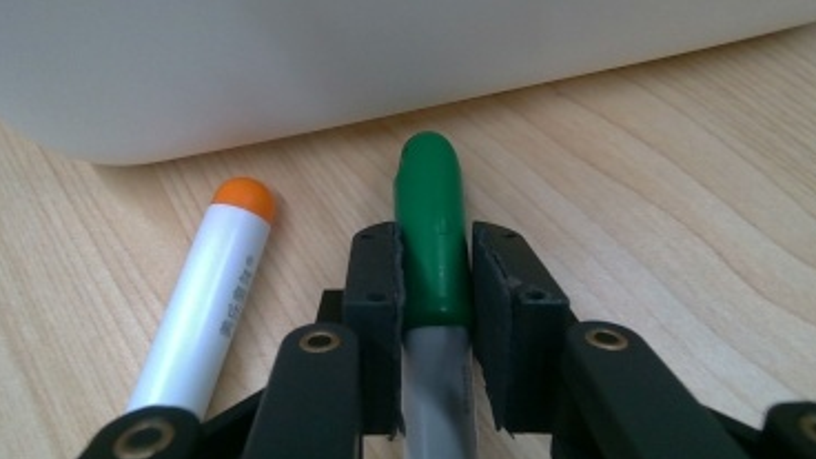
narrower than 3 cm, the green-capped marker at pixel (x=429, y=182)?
Yes.
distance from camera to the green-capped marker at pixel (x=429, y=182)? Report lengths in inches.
3.8 in.
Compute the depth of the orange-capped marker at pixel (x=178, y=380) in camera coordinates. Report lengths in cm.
9.4 cm.
